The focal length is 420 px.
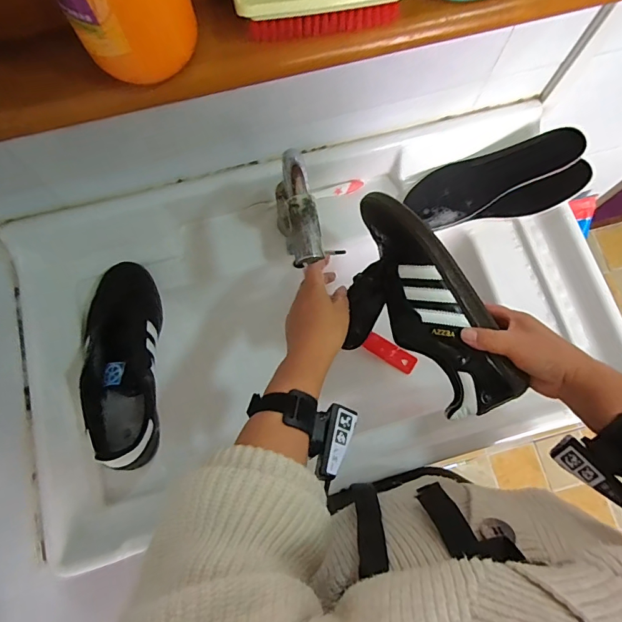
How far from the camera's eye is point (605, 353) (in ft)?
2.016

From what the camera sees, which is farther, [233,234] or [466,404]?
[233,234]

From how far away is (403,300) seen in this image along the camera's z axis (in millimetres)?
481

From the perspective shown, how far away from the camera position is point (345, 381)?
81.1 centimetres

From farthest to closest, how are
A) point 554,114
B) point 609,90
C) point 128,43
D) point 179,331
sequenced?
point 554,114
point 609,90
point 179,331
point 128,43

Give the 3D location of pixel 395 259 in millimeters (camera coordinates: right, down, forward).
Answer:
(97, -59, 487)

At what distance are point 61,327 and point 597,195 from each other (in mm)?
1291

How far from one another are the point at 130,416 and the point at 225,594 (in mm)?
437

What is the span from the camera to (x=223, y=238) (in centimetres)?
71.4

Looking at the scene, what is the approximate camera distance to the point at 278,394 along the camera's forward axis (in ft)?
1.334

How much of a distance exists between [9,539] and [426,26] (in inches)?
26.50

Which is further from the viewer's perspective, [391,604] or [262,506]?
[262,506]

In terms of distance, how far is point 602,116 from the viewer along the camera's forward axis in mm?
1010

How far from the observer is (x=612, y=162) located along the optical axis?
1.072m

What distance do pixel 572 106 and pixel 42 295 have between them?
1.195 m

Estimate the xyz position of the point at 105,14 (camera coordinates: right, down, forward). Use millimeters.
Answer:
(-129, -186, 266)

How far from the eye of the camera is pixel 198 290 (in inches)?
27.32

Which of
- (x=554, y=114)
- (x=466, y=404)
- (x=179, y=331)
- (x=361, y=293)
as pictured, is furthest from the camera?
(x=554, y=114)

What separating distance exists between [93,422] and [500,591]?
0.517m

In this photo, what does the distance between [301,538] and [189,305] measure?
44.6cm

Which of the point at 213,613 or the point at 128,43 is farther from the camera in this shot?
the point at 128,43

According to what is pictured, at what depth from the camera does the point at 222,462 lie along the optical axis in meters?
0.330

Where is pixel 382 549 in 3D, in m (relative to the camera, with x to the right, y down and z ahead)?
(0.061, 0.203, 0.361)
